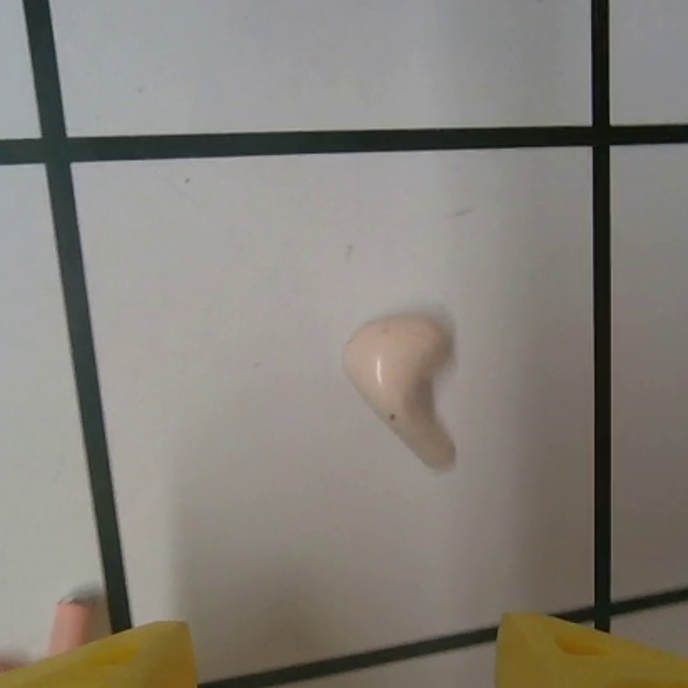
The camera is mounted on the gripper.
What distance along the pointing axis separates the jaws from the pale beige stemmed plastic earbud at (399, 386)?
a: 47 mm
b: 24 mm
-> a
Side of the pale beige stemmed plastic earbud at (399, 386) with respect to the end effector: left or right?
a: right
b: left
-> a
in my own camera frame should I move up or down so I'm pointing straight at the pale beige stemmed plastic earbud at (399, 386)
a: up
b: down
-> a
